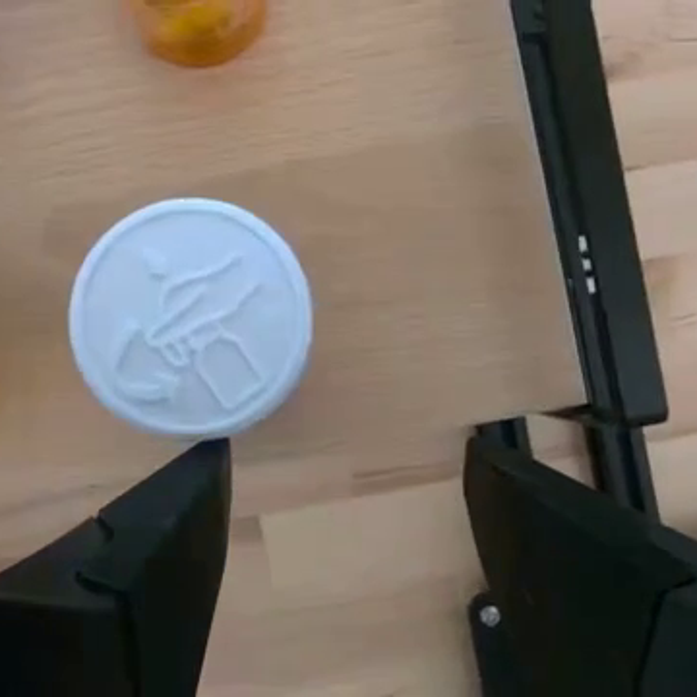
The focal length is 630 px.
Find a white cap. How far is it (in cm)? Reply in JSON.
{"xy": [190, 310], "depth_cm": 9.8}
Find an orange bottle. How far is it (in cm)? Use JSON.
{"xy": [198, 31], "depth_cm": 16.9}
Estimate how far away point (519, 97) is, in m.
0.178
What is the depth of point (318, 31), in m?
0.179
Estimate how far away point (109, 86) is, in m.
0.178
